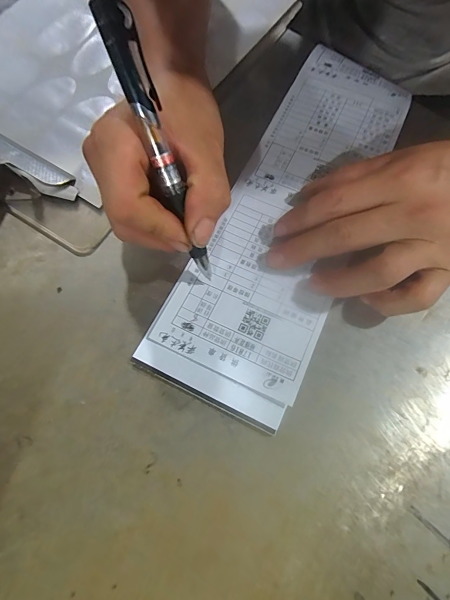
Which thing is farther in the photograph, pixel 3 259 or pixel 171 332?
pixel 3 259

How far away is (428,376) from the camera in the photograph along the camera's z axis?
0.628 ft

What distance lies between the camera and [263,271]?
217 mm

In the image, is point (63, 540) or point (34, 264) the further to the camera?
point (34, 264)

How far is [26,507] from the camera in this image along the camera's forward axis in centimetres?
17.4

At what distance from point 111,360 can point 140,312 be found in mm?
34

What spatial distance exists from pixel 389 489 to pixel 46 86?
0.382m

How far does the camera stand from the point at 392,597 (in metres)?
0.157

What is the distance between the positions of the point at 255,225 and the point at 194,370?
10.8cm

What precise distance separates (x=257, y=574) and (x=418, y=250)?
7.31 inches

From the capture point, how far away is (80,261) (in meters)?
0.223

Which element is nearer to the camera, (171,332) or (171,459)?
(171,459)

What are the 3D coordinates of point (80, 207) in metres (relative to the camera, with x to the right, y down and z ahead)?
(-0.103, -0.066, 0.233)

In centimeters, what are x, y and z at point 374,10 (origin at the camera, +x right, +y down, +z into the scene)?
(18.5, -35.8, 40.5)

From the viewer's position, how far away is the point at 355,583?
6.26 inches

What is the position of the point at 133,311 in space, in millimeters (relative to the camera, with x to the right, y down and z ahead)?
(-58, 7, 210)

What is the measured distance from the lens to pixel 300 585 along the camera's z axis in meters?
0.159

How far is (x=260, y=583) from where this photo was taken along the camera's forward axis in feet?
0.523

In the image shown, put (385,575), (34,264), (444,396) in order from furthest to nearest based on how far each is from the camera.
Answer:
(34,264)
(444,396)
(385,575)

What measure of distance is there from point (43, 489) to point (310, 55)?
37.2 centimetres

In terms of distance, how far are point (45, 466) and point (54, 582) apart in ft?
0.176

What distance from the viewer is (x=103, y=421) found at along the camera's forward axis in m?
0.187

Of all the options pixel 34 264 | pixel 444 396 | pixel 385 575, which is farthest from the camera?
pixel 34 264
